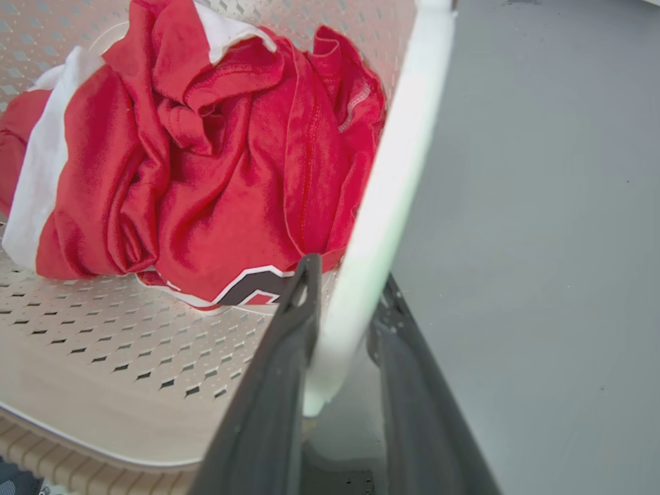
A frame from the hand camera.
For the log: distance between the spot at pixel (531, 292) and the spot at pixel (601, 412), in centimetres?
Answer:
About 13.6 cm
How far apart are the spot at pixel (647, 188) and the spot at pixel (633, 51) in real space, point to point, in centimetres?
Answer:
About 17.5 cm
Estimate the camera's range to the spot at pixel (647, 188). Report lengths in centimetres.
Answer:
About 33.2 cm
What is the direct line distance between the spot at pixel (572, 271) and the spot at pixel (495, 49), in centimetres?
Answer:
About 25.4 cm
Would the spot at pixel (601, 412) be more than 20 cm from the camera in this shot?
Answer:
Yes
What's the range from the camera to the spot at pixel (486, 417), in centimetres?
Answer:
About 32.6 cm
Camera-to-spot at pixel (495, 49) range, in centimetres?
Answer:
About 36.5 cm
Give me the depth of the spot at pixel (572, 271). Report lengths in centimetres.
Answer:
About 33.2 cm
